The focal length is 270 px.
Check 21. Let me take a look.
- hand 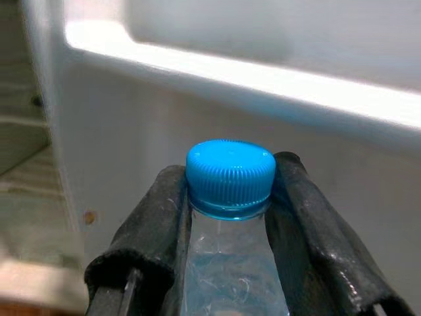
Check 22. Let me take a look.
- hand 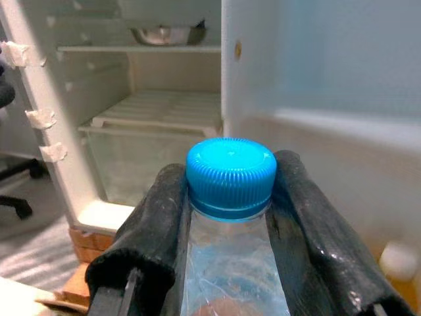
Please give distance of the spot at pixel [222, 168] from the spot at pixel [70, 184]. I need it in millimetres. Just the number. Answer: 644
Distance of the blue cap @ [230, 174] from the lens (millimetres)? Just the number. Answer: 74
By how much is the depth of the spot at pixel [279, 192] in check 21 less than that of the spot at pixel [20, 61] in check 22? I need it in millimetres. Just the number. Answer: 409
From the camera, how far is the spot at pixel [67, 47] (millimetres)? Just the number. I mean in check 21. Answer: 142
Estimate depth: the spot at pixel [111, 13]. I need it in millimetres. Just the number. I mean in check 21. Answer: 165
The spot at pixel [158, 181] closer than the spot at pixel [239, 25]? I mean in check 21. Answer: yes
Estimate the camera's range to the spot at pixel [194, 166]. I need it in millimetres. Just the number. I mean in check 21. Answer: 79
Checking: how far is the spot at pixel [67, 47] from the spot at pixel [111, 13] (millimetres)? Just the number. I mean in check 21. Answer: 41
